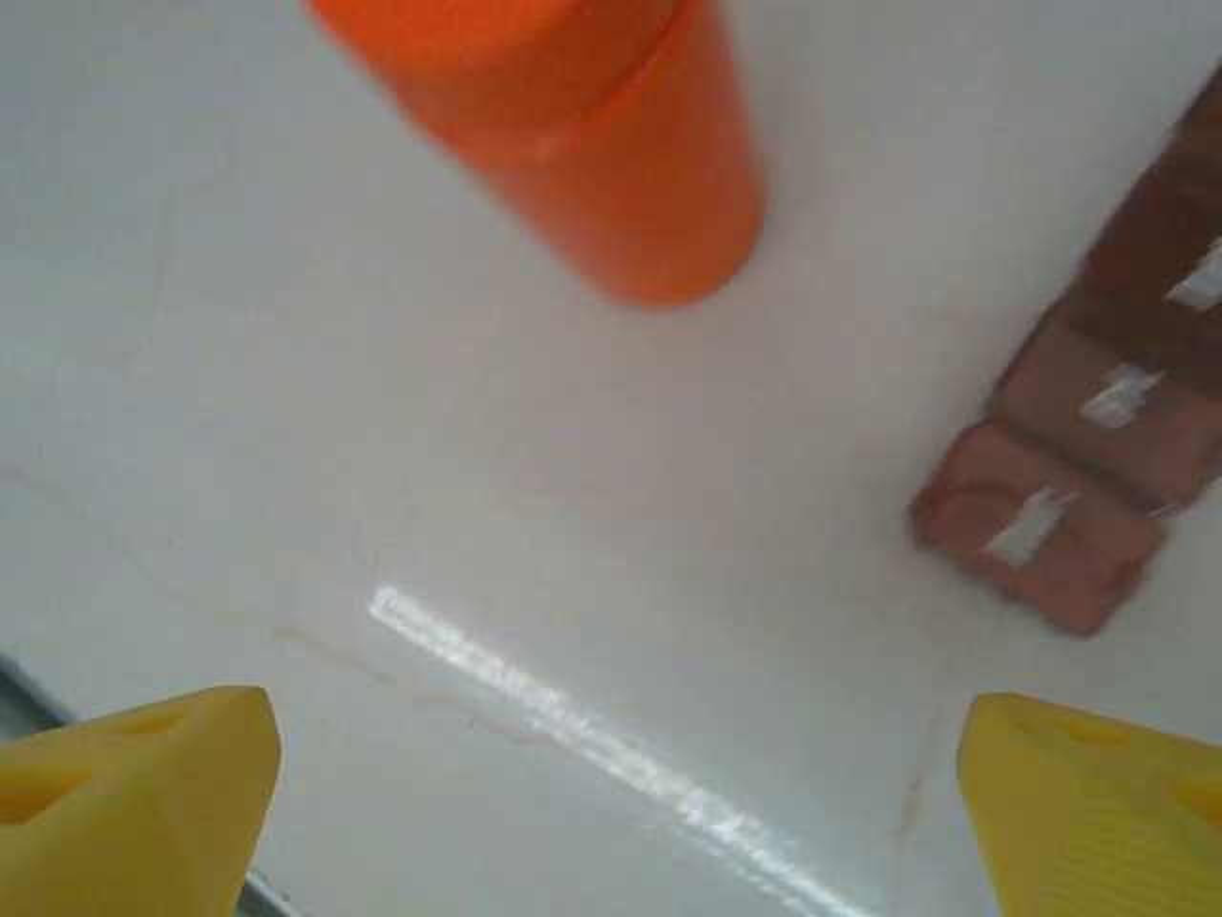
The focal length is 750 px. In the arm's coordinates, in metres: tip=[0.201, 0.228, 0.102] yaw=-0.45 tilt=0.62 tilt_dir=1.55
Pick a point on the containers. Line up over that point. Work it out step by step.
Containers: pixel (1108, 400)
Spot straight below the gripper: (720, 632)
Offset right in the picture ≈ 0.076 m
Offset up in the picture ≈ 0.049 m
Picture right, in the arm's axes = (cos(yaw), sin(yaw)) = (cos(-0.45), sin(-0.45)) = (0.900, -0.435)
Picture up, in the arm's axes = (-sin(yaw), cos(yaw)) = (0.435, 0.900)
Move = offset right × picture right + offset up × picture up = 0.076 × (0.900, -0.435) + 0.049 × (0.435, 0.900) = (0.090, 0.011) m
Goal = tip + move = (0.201, 0.228) + (0.090, 0.011) = (0.291, 0.239) m
Distance to move = √(0.090² + 0.011²) = 0.091 m
Lined up before moving (within 0.02 m)? 0.091 ≥ 0.02, so no
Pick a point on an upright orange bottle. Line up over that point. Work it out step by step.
Upright orange bottle: pixel (592, 155)
Spot straight below the gripper: (720, 632)
Offset right in the picture ≈ -0.006 m
Offset up in the picture ≈ 0.078 m
Picture right, in the arm's axes = (cos(yaw), sin(yaw)) = (cos(-0.45), sin(-0.45)) = (0.900, -0.435)
Picture up, in the arm's axes = (-sin(yaw), cos(yaw)) = (0.435, 0.900)
Move = offset right × picture right + offset up × picture up = -0.006 × (0.900, -0.435) + 0.078 × (0.435, 0.900) = (0.029, 0.073) m
Goal = tip + move = (0.201, 0.228) + (0.029, 0.073) = (0.230, 0.301) m
Distance to move = √(0.029² + 0.073²) = 0.079 m
Lined up before moving (within 0.02 m)? 0.079 ≥ 0.02, so no
